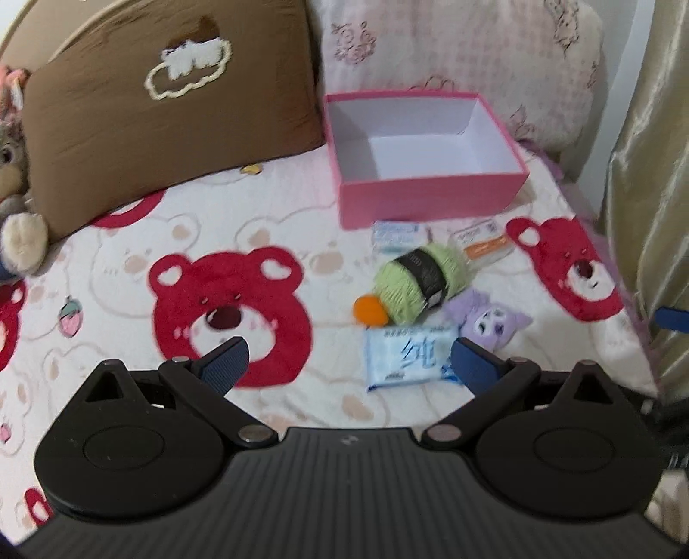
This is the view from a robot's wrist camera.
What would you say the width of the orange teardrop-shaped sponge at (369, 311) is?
0.037m

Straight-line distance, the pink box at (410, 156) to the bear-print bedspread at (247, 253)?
That's roughly 0.333m.

